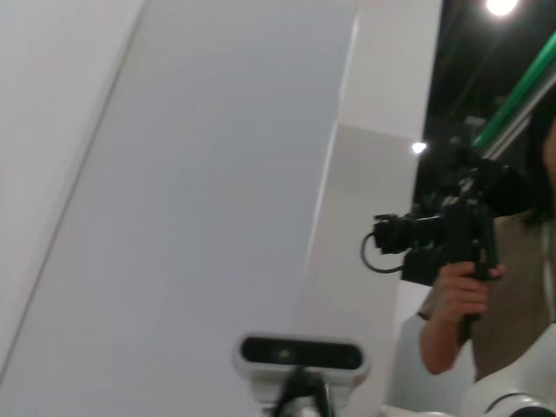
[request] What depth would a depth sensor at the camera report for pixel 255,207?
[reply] 0.797 metres
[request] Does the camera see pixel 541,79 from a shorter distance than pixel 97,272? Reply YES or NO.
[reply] NO
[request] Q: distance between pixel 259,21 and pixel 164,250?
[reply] 0.422 metres
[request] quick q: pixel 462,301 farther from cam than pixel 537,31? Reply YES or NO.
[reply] NO
